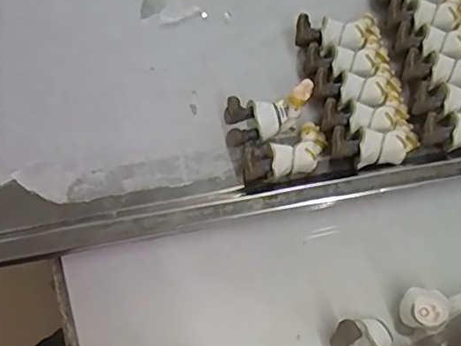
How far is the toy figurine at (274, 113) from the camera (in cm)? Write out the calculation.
Opposite edges: (223, 118), (311, 96)
Actual size ≈ 4.8 cm
Apparent size = sqrt((311 - 223)^2 + (118 - 96)^2) = 91 px
Focal length ≈ 560 px
Distance = focal length * actual size / apparent size = 560 * 4.8 / 91 = 29.5 cm
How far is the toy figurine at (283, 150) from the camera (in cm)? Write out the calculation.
Opposite edges: (241, 174), (326, 141)
Actual size ≈ 4.8 cm
Apparent size = sqrt((326 - 241)^2 + (174 - 141)^2) = 91 px
Distance = focal length * actual size / apparent size = 560 * 4.8 / 91 = 29.5 cm
